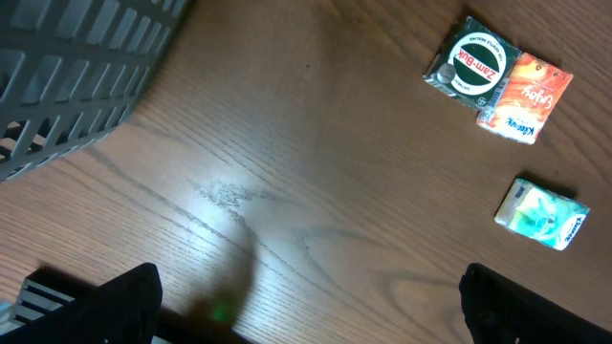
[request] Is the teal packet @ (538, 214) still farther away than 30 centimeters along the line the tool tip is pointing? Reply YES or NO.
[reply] NO.
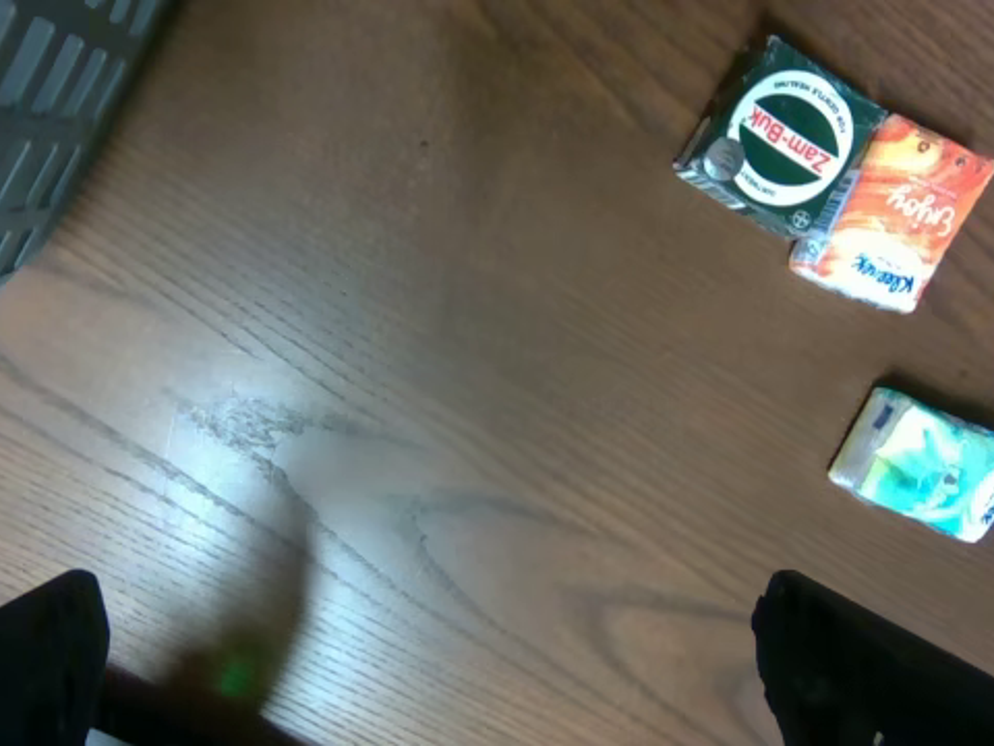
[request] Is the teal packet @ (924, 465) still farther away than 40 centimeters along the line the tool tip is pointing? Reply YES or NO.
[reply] NO.
